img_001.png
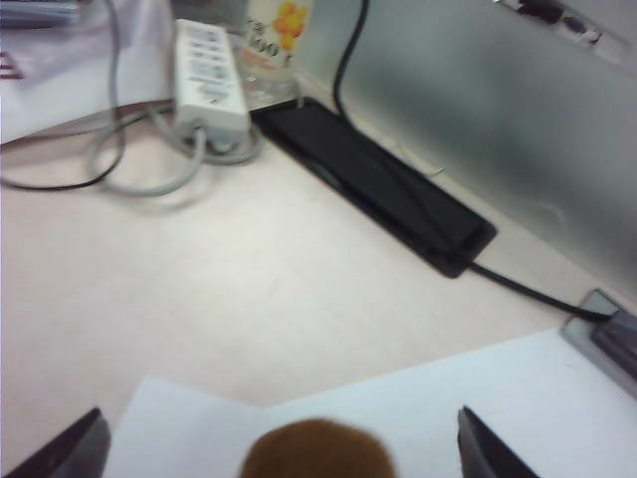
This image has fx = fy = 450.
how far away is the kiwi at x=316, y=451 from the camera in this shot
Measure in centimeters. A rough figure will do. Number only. 15
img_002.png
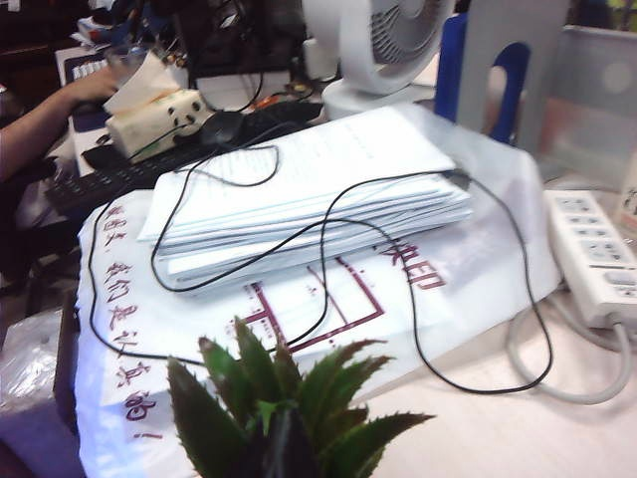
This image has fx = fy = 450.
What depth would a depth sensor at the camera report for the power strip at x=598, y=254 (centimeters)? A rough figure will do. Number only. 41
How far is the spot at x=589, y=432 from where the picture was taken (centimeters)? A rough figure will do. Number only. 32
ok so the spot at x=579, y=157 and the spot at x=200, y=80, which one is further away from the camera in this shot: spot at x=200, y=80
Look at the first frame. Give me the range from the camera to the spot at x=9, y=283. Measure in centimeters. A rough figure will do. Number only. 26
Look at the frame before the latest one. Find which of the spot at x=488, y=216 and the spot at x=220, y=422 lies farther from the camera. spot at x=488, y=216
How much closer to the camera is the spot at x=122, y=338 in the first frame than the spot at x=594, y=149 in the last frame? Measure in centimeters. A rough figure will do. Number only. 32
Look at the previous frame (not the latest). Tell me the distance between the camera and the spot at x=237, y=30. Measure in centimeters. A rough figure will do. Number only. 58
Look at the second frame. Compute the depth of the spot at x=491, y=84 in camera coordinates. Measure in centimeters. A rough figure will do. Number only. 60
